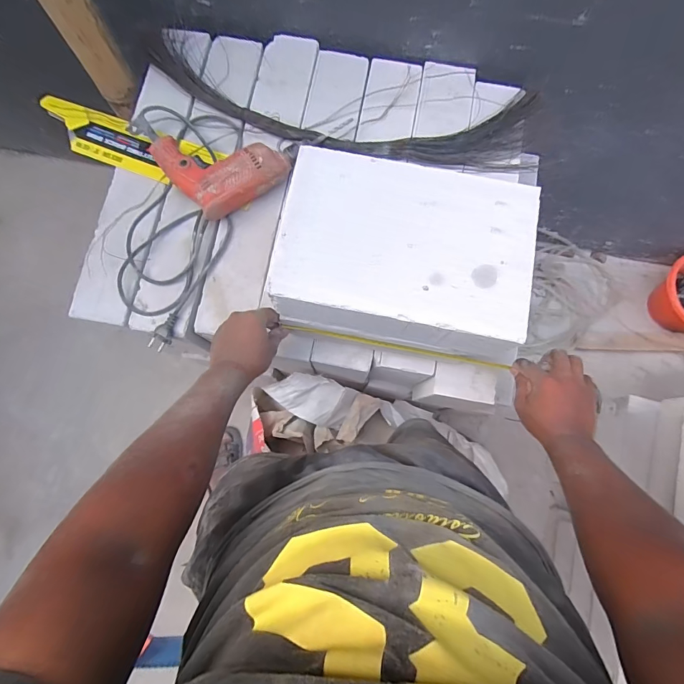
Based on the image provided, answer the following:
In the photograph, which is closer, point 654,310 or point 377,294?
point 377,294

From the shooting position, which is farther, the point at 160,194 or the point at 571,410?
the point at 160,194

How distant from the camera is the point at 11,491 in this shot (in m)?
1.307

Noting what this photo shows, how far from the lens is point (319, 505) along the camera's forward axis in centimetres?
30.8

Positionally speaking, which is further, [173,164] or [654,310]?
[654,310]

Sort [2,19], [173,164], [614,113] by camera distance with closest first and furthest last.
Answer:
[173,164] < [614,113] < [2,19]

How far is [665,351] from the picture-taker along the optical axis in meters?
1.326

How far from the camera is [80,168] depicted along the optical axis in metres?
1.307

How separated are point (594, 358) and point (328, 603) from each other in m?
1.481

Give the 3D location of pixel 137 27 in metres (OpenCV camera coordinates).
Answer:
(-0.375, -0.575, 0.729)

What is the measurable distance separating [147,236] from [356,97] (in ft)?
1.471

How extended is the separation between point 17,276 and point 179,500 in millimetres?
1387

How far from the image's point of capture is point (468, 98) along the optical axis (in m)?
0.732

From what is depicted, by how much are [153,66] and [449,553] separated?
887 mm

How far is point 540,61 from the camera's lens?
713 millimetres

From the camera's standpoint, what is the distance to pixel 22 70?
3.433 ft

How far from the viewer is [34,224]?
1.310m

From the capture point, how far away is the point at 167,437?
1.211 ft

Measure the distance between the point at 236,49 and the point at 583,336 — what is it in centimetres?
119.9

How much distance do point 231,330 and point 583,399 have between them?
453 mm

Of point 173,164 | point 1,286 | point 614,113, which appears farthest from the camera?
point 1,286

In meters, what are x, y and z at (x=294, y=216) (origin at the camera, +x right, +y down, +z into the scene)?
(-0.057, -0.148, 0.473)

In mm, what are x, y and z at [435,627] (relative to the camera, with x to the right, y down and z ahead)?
(49, 150, 209)
